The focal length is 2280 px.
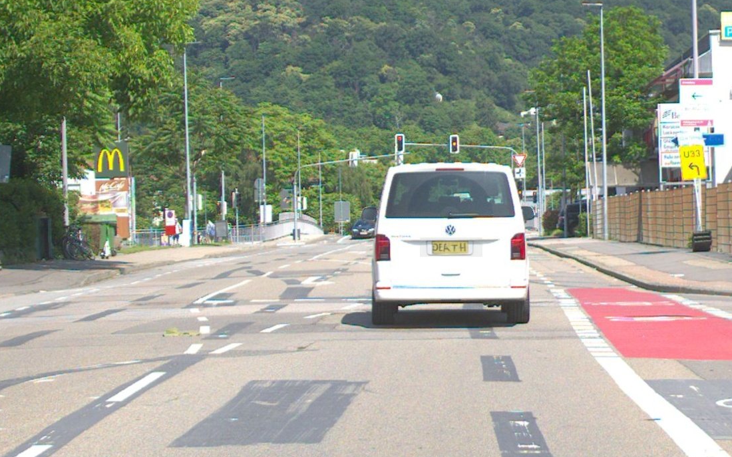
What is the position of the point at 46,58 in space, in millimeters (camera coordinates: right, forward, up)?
(-7446, 53629, 3958)

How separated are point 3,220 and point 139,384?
1461 inches

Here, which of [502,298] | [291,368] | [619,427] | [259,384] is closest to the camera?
[619,427]

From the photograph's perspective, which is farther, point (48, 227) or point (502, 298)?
point (48, 227)

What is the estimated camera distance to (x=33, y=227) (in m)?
60.0

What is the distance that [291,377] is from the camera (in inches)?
798

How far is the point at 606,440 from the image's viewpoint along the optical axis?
14.6 m

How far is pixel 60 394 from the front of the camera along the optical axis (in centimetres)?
1895

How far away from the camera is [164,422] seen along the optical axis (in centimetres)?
1626

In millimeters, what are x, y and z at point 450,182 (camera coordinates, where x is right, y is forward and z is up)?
(979, 26280, 526)

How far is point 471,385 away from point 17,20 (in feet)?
120

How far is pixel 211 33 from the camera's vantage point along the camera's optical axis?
2360 inches

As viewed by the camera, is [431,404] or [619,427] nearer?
[619,427]

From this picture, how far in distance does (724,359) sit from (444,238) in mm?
4841

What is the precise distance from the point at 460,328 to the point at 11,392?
361 inches

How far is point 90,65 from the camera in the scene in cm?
5371

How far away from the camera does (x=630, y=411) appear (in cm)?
1674

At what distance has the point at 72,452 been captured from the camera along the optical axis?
14.3 meters

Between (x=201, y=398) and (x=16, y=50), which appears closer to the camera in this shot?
(x=201, y=398)

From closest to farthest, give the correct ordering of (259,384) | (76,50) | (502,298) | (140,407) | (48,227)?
(140,407)
(259,384)
(502,298)
(76,50)
(48,227)

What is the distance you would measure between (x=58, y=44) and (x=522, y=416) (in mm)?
38377

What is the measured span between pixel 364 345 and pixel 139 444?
10204 mm

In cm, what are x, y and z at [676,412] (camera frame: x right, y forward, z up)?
(228, 1669, -134)
